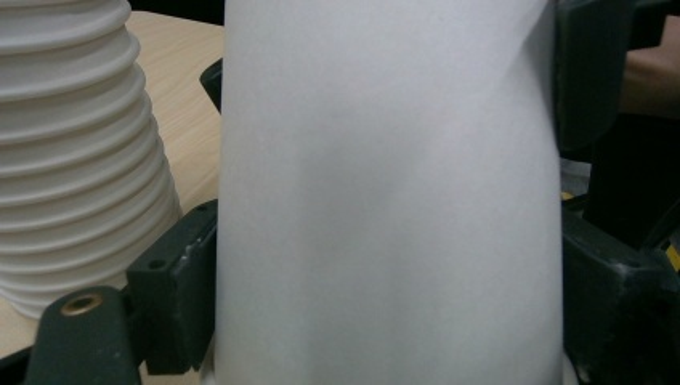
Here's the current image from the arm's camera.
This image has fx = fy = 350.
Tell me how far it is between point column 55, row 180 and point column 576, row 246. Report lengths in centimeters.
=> 15.7
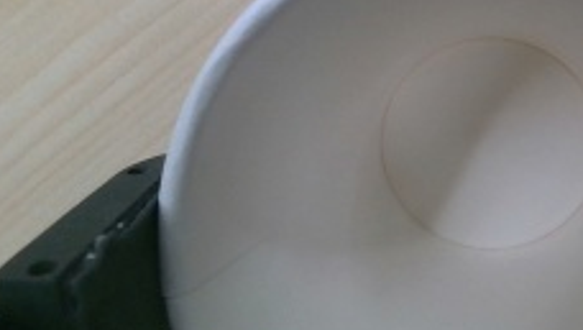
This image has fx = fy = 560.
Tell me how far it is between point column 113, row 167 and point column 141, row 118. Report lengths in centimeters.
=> 1.9
